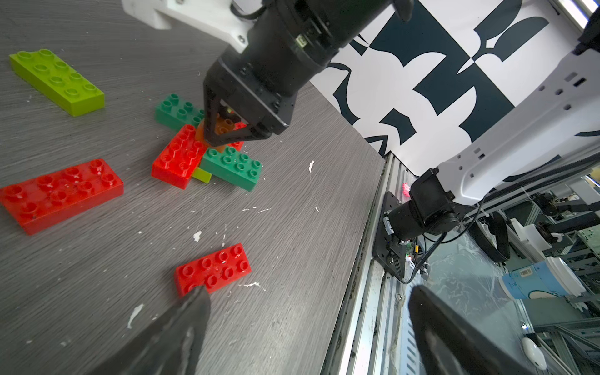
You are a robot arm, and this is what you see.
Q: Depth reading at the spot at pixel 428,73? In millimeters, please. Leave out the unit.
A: 569
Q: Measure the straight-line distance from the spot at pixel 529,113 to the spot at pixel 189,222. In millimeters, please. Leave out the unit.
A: 413
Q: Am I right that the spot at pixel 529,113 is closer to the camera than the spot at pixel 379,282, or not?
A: Yes.
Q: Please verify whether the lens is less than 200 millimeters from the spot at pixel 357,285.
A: No.
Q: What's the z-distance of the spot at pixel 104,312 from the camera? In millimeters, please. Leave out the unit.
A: 159
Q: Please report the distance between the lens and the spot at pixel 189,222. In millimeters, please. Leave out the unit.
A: 230
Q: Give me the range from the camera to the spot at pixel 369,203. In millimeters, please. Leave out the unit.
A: 471
